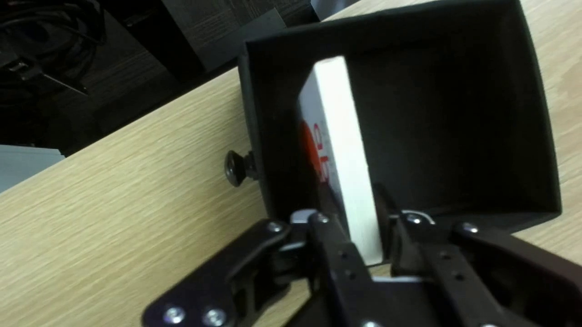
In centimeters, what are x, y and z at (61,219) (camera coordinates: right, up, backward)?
(-16.7, -4.0, -24.2)

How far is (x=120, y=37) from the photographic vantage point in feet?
3.290

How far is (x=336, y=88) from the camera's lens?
0.150m

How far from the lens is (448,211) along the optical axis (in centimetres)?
24.6

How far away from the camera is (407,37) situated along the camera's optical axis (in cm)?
22.5

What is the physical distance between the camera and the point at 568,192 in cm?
26.0

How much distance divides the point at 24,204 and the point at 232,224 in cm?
14.9

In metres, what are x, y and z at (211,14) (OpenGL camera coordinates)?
(-0.248, 0.469, -1.035)

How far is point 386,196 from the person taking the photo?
0.498 ft

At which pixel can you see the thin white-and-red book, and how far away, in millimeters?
(347, 150), 148 millimeters

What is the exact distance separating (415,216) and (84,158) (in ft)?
0.756

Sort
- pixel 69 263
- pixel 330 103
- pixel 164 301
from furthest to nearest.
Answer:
pixel 69 263 → pixel 330 103 → pixel 164 301

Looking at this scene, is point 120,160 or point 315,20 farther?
point 315,20

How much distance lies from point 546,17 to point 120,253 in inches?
14.57

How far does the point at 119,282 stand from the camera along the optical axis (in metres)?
0.244

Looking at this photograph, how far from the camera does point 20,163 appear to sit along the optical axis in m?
0.809

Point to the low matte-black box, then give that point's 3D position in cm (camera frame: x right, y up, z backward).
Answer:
(436, 127), at (10.9, 2.8, -25.1)

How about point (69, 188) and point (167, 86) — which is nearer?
point (69, 188)

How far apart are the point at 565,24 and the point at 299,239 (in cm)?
28.7
